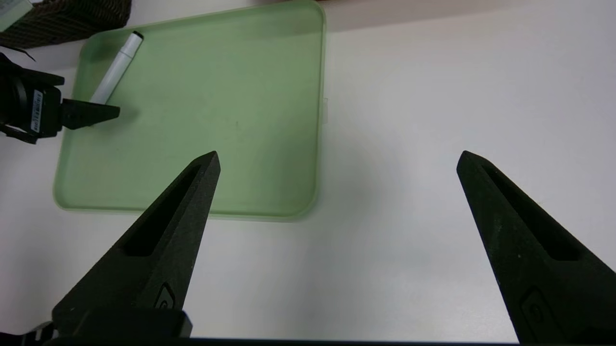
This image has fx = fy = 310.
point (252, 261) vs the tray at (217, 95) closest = point (252, 261)
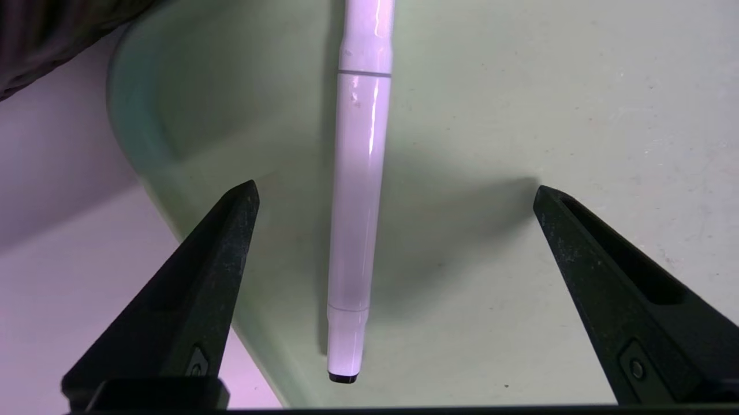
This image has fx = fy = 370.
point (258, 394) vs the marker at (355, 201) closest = the marker at (355, 201)
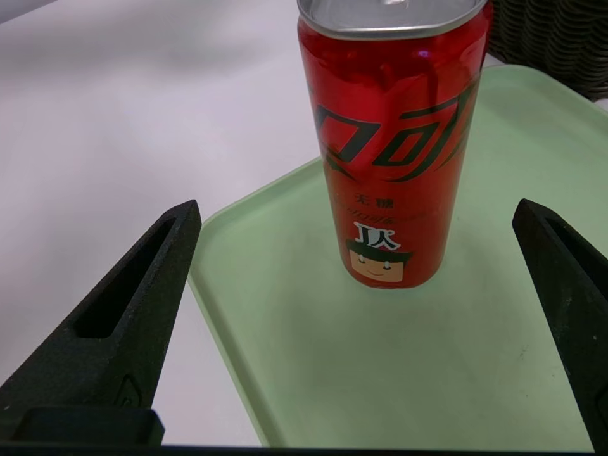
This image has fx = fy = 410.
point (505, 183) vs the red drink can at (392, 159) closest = the red drink can at (392, 159)
